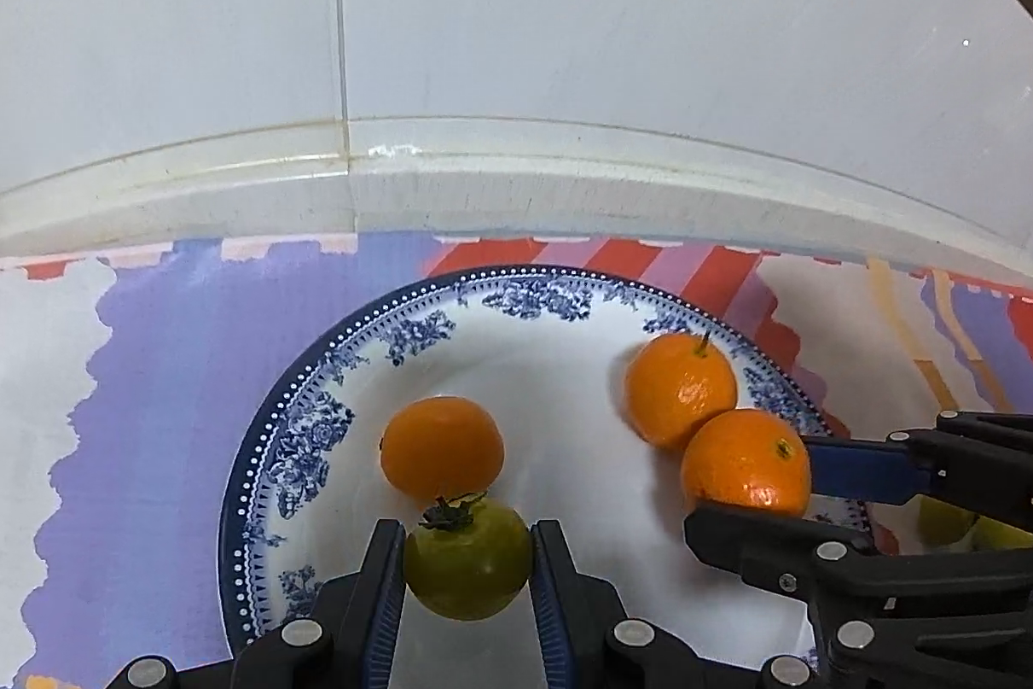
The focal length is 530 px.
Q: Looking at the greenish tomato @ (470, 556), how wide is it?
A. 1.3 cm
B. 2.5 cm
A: B
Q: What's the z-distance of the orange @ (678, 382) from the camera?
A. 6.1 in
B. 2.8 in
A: A
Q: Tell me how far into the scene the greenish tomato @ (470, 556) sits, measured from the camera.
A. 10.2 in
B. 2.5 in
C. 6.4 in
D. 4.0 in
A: D
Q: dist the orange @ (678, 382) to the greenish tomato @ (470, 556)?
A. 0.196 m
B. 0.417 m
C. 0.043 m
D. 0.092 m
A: D
